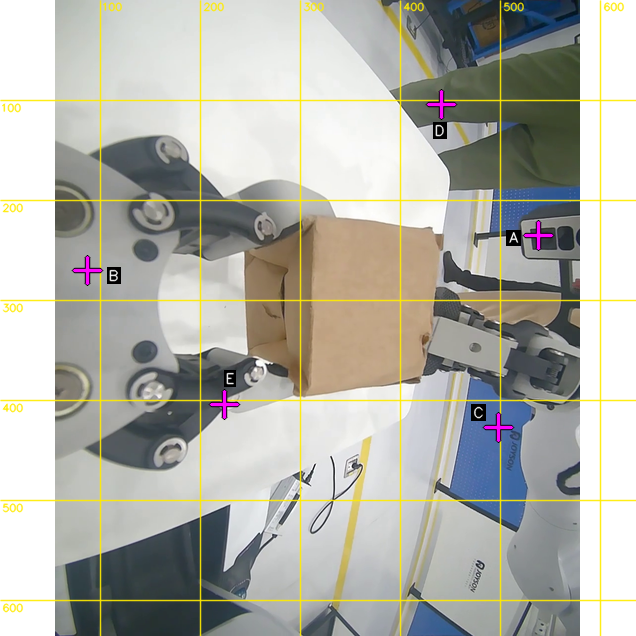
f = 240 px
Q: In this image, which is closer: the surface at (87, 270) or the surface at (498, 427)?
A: the surface at (87, 270)
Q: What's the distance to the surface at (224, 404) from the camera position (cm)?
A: 8.3 cm
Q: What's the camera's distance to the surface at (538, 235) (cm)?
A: 16.4 cm
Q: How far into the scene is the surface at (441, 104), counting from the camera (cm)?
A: 77.0 cm
